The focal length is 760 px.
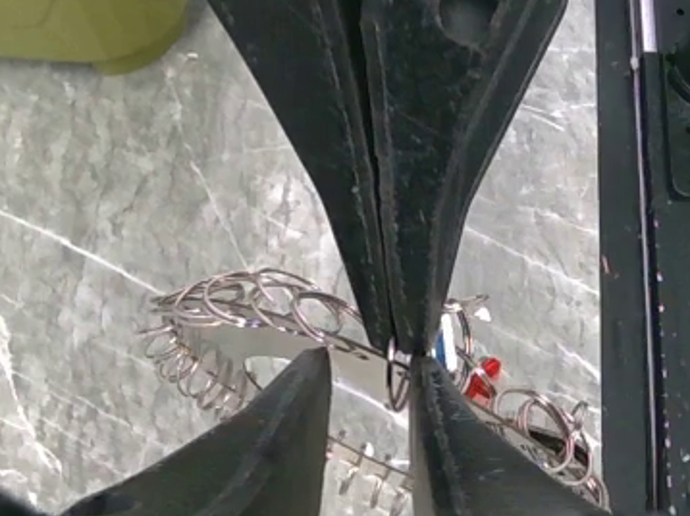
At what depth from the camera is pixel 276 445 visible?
0.099 metres

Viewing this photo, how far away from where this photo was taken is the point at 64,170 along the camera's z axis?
492 millimetres

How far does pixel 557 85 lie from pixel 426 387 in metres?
0.443

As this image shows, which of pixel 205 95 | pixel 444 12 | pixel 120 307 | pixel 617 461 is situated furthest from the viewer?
pixel 205 95

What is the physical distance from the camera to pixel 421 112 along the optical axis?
10.7 centimetres

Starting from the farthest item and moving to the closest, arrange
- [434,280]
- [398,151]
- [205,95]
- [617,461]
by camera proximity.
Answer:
[205,95], [617,461], [434,280], [398,151]

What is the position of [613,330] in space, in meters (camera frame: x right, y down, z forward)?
(0.167, 0.045, 0.456)

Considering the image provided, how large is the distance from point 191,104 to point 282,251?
0.123 m

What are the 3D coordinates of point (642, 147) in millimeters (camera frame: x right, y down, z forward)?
(205, -76, 507)

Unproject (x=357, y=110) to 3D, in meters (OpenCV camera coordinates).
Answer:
(0.002, -0.021, 0.111)

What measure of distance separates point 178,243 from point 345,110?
376mm

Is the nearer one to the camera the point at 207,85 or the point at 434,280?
the point at 434,280

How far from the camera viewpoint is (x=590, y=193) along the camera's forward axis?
0.486 m

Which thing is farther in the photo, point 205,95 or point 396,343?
point 205,95

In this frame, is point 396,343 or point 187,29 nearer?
point 396,343

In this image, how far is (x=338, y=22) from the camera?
0.317ft

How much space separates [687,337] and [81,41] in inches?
16.22

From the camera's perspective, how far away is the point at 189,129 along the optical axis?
504 millimetres

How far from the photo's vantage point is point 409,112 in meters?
0.107

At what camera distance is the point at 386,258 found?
0.440ft

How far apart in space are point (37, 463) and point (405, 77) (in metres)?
0.389

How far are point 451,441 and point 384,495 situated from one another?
0.333 meters

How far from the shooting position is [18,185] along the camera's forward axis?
0.487 m
